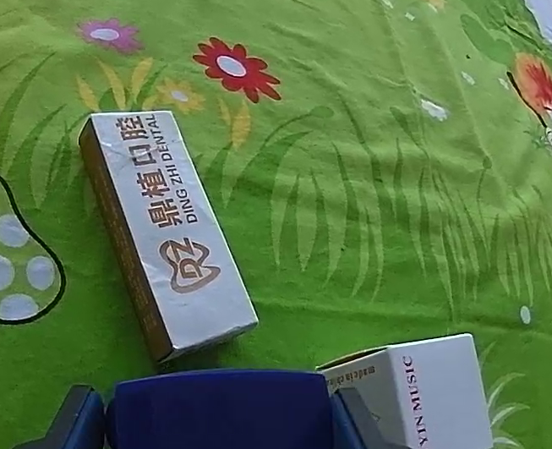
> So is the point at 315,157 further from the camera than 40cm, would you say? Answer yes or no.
No.
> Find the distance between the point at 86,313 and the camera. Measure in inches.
5.7in.
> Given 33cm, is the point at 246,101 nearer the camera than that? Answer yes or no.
Yes.
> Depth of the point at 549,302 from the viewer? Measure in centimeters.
27.4cm.
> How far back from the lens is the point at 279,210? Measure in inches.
7.8in.
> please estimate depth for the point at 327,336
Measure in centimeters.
18.5cm.
